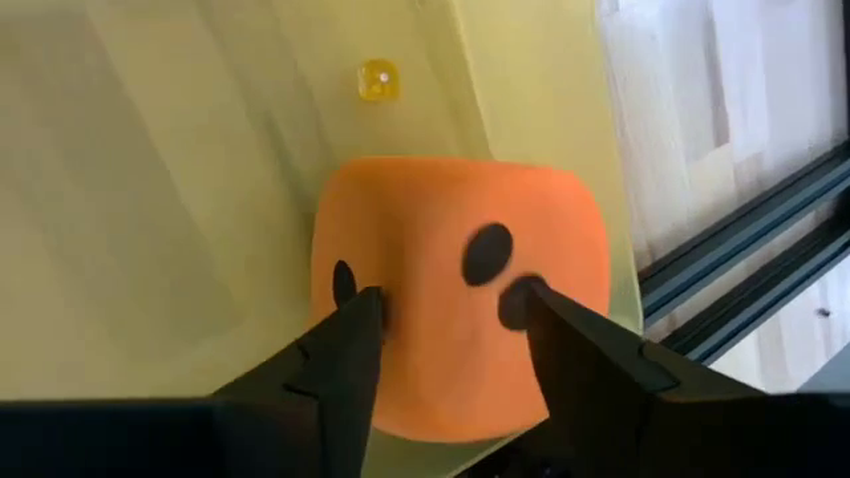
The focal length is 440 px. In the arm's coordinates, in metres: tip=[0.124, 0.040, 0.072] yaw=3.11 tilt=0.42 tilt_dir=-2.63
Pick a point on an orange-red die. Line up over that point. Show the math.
Orange-red die: at (457, 287)
Spot straight below the gripper: (465, 309)
Offset right in the picture ≈ -0.003 m
Offset up in the picture ≈ 0.007 m
Picture right, in the arm's axes = (cos(yaw), sin(yaw)) = (cos(3.11), sin(3.11)) = (-1.000, 0.032)
Picture up, in the arm's axes = (-sin(yaw), cos(yaw)) = (-0.032, -1.000)
Move = offset right × picture right + offset up × picture up = -0.003 × (-1.000, 0.032) + 0.007 × (-0.032, -1.000) = (0.003, -0.007) m
Target = tip + move = (0.124, 0.040) + (0.003, -0.007) = (0.127, 0.033) m
Distance to move = √(0.003² + (-0.007)²) = 0.008 m
Already lined up (within 0.02 m)? 0.008 < 0.02, so yes
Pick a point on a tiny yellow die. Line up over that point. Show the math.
Tiny yellow die: at (379, 80)
Spot straight below the gripper: (465, 309)
Offset right in the picture ≈ 0.001 m
Offset up in the picture ≈ 0.071 m
Picture right, in the arm's axes = (cos(yaw), sin(yaw)) = (cos(3.11), sin(3.11)) = (-1.000, 0.032)
Picture up, in the arm's axes = (-sin(yaw), cos(yaw)) = (-0.032, -1.000)
Move = offset right × picture right + offset up × picture up = 0.001 × (-1.000, 0.032) + 0.071 × (-0.032, -1.000) = (-0.003, -0.071) m
Target = tip + move = (0.124, 0.040) + (-0.003, -0.071) = (0.121, -0.031) m
Distance to move = √((-0.003)² + (-0.071)²) = 0.071 m
Already lined up (within 0.02 m)? 0.071 ≥ 0.02, so no
